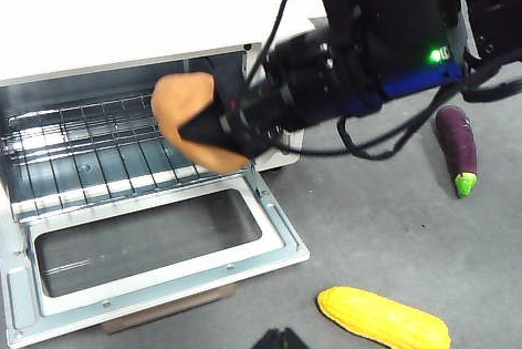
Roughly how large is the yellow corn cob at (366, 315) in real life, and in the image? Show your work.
Real size ≈ 13.6 cm
Edges: (317, 296), (449, 347)
Apparent size = √((449 - 317)² + (347 - 296)²) = 142 px
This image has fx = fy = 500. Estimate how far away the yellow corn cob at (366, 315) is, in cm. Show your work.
Distance = focal length × real size / apparent size = 500 × 13.6 / 142 = 47.9 cm
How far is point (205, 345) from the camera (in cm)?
49.9
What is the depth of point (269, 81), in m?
0.380
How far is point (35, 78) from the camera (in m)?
0.424
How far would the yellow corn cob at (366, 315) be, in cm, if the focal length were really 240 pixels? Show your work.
Distance = focal length × real size / apparent size = 240 × 13.6 / 142 = 23.0 cm
